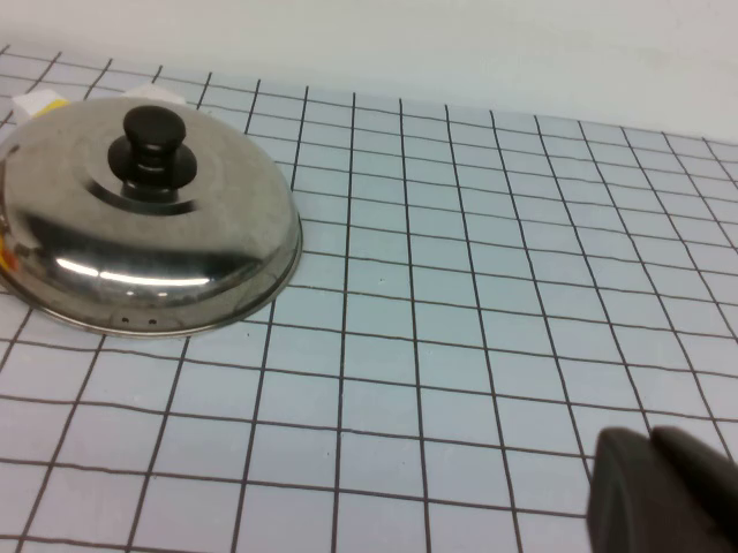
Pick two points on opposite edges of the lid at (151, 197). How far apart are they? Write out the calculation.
Physical size ≈ 15.0 cm
Edges: (151, 101), (151, 334)
Apparent size = 334 − 101 = 233 px
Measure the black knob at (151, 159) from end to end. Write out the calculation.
Physical size ≈ 6.0 cm
Edges: (135, 107), (164, 200)
Apparent size = √((164 − 135)² + (200 − 107)²) = 97 px
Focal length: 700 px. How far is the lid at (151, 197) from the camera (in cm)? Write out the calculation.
Depth = focal length × physical size / apparent size = 700 × 15.0 / 233 = 45.1 cm
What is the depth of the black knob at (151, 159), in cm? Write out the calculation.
Depth = focal length × physical size / apparent size = 700 × 6.0 / 97 = 43.3 cm
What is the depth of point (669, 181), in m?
0.732
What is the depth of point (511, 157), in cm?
71.0
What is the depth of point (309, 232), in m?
0.557
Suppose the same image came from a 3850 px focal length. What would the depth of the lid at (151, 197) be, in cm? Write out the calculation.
Depth = focal length × physical size / apparent size = 3850 × 15.0 / 233 = 247.9 cm
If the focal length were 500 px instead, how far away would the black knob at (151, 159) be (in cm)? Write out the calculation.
Depth = focal length × physical size / apparent size = 500 × 6.0 / 97 = 30.9 cm
